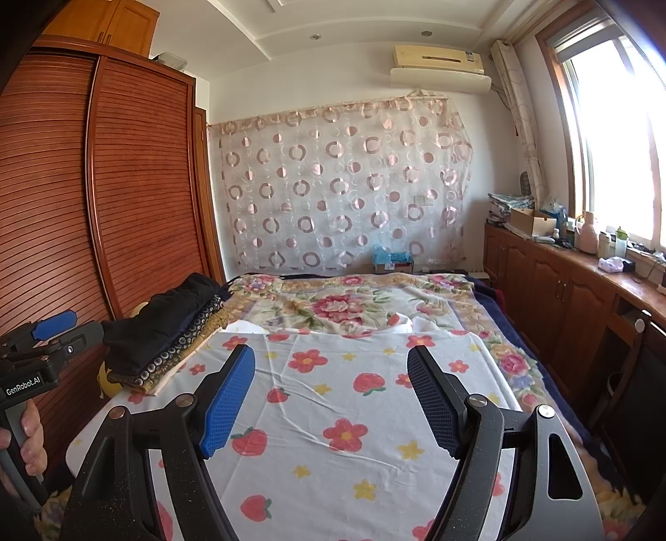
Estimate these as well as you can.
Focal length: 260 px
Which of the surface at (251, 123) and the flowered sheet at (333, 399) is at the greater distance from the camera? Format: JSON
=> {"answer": "surface at (251, 123)"}
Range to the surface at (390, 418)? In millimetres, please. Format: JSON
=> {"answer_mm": 287}
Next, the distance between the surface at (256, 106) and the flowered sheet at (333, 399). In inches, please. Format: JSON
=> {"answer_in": 91.1}
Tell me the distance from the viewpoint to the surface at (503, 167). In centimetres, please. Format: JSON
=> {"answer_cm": 169.7}
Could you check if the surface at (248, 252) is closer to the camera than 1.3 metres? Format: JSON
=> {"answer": false}
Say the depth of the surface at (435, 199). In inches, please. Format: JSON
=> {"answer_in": 74.1}
